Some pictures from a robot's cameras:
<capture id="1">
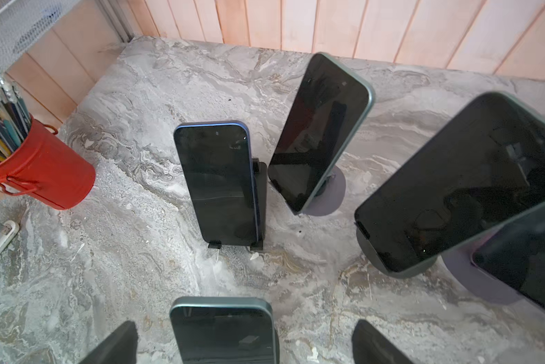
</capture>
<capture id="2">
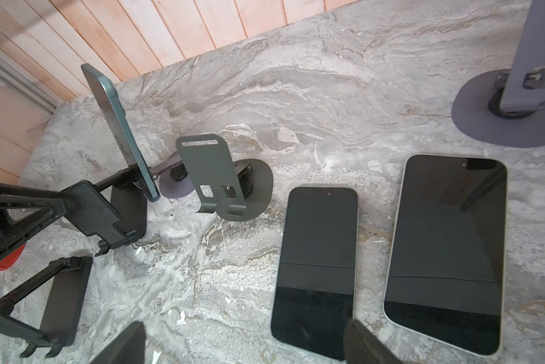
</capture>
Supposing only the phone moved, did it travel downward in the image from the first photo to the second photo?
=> yes
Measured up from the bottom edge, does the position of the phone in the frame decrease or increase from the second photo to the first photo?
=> increase
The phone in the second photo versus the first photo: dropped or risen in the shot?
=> dropped
